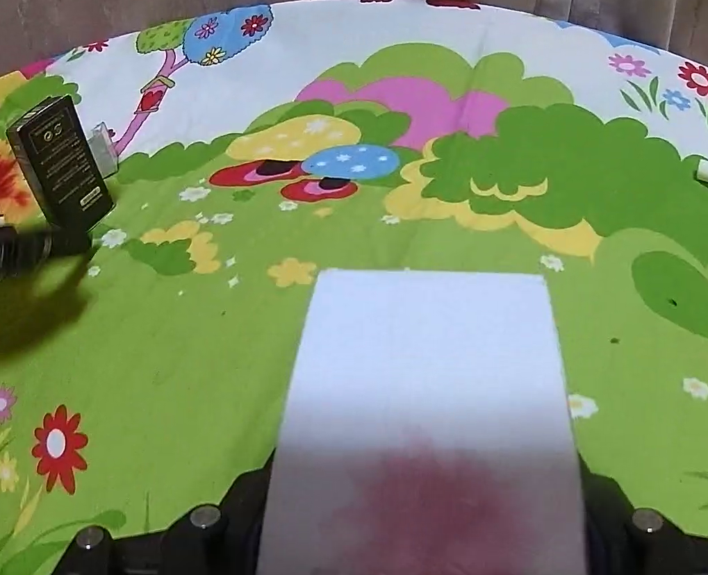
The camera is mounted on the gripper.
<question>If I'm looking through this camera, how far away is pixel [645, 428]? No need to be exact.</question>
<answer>4 inches</answer>
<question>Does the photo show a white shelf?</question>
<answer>No</answer>
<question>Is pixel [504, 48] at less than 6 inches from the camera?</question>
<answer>No</answer>
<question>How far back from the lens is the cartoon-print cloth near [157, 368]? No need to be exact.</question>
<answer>6 inches</answer>
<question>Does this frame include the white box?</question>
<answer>Yes</answer>
